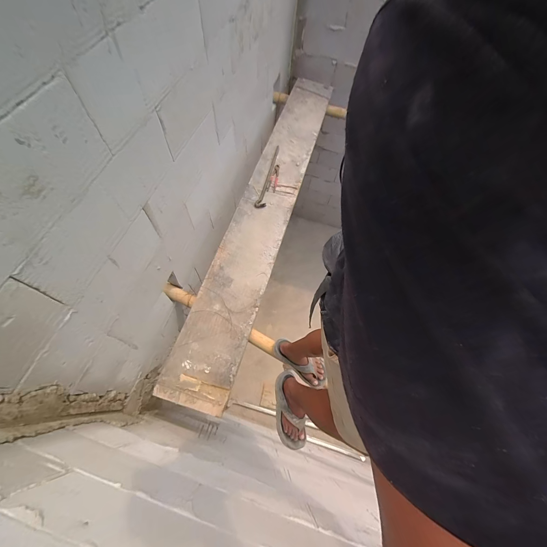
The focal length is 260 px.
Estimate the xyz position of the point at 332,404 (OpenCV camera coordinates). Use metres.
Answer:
(0.143, 0.316, 0.620)

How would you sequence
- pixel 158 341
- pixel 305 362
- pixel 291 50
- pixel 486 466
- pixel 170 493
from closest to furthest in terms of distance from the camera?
pixel 486 466 → pixel 170 493 → pixel 305 362 → pixel 158 341 → pixel 291 50

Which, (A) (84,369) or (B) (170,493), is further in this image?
(A) (84,369)

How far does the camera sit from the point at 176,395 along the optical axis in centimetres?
109.5

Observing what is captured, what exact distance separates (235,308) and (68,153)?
87.0 cm

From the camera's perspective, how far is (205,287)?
4.303ft

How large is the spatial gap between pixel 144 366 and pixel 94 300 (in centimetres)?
60.9

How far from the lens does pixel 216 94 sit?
3.842 ft

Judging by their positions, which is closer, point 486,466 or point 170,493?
point 486,466

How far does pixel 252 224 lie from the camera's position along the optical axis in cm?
152.3

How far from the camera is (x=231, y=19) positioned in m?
1.075

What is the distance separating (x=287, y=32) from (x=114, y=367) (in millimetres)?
2399

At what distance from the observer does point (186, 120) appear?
3.251 ft

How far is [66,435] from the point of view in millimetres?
727

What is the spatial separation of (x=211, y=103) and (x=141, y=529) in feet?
4.600

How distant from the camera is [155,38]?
721 mm

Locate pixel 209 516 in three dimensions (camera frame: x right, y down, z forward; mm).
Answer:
(-140, 534, 563)

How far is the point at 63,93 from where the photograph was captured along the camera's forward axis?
0.538 meters

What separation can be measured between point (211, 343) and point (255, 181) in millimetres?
1034

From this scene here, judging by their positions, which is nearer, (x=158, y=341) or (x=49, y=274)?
(x=49, y=274)

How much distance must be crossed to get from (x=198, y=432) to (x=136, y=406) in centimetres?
34.1

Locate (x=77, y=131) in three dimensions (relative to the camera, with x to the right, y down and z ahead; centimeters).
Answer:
(-44.7, -32.5, 58.5)

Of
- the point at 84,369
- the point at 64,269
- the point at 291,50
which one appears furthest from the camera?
the point at 291,50
